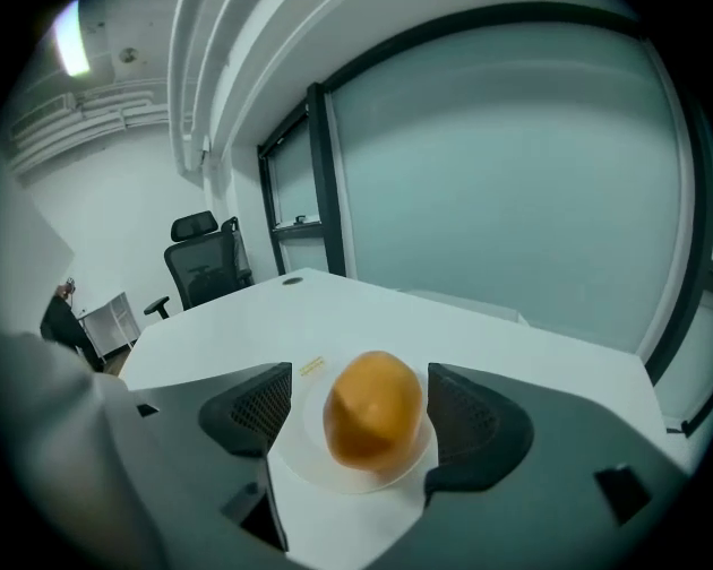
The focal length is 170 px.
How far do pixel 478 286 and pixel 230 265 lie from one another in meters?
1.506

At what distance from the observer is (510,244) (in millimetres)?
481

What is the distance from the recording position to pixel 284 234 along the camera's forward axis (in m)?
1.524

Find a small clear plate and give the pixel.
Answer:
(302, 429)

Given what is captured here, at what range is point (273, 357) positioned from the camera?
0.812 ft

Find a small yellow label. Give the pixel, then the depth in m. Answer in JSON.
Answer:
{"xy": [310, 365], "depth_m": 0.229}

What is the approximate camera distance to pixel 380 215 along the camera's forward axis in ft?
2.693

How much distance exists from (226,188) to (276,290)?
1.881 metres

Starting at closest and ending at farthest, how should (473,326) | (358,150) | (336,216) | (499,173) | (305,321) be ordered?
(473,326), (305,321), (499,173), (358,150), (336,216)

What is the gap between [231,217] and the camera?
1644mm

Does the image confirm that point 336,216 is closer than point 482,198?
No

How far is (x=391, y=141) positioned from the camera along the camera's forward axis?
0.625 metres

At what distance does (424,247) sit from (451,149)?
0.417 metres

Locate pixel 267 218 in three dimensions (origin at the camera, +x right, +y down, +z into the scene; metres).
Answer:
(-0.887, -0.655, 1.526)

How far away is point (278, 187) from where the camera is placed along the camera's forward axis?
1365 millimetres

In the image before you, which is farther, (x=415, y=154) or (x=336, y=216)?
(x=336, y=216)

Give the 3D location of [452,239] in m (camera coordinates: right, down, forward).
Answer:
(0.392, -0.187, 0.631)

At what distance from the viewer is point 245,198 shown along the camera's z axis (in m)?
1.329

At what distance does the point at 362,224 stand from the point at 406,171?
370mm
